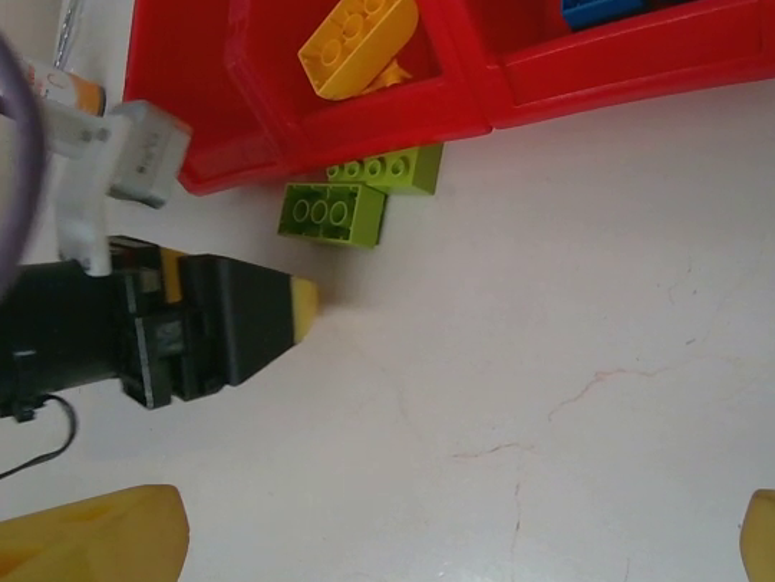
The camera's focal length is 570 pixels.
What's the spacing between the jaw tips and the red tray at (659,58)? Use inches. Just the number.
6.8
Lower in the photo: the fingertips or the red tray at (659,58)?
the fingertips
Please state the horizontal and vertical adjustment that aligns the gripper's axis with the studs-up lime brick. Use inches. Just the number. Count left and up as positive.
(1.6, 0.3)
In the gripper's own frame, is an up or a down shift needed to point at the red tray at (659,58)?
up
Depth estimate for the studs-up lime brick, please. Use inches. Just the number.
11.4
